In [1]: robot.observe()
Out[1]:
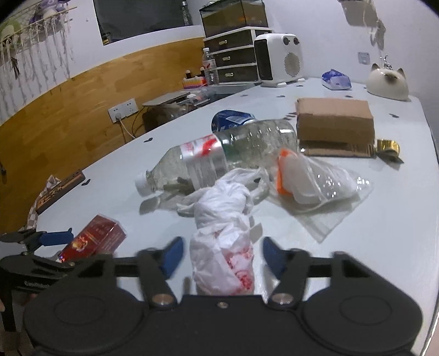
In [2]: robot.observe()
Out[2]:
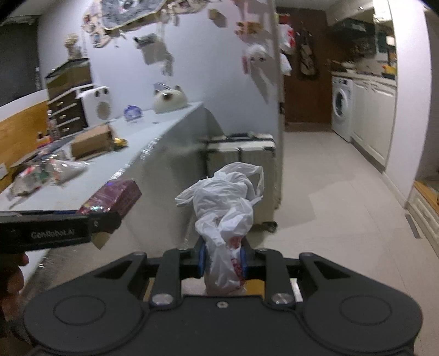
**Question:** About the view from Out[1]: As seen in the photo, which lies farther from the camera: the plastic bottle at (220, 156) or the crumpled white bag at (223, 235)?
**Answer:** The plastic bottle

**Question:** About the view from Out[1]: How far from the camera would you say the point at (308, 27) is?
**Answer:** 0.671 m

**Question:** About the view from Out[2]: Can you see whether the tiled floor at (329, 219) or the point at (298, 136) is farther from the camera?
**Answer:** The point at (298, 136)

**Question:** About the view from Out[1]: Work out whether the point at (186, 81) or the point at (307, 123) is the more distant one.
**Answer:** The point at (186, 81)

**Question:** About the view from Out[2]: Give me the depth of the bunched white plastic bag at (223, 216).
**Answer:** 0.134 m

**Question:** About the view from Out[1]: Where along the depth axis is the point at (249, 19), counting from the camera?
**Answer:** 0.701 m

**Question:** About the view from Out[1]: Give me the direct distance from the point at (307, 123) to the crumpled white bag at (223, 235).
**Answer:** 0.242 m

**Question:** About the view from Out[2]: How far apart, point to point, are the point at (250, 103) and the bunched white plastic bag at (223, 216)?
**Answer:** 1.023 m

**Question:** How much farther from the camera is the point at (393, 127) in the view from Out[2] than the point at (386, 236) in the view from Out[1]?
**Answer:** 1.065 m

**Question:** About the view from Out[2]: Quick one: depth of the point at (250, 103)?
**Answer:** 1.025 m

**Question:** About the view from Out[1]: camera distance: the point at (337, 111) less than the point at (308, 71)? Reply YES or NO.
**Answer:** YES

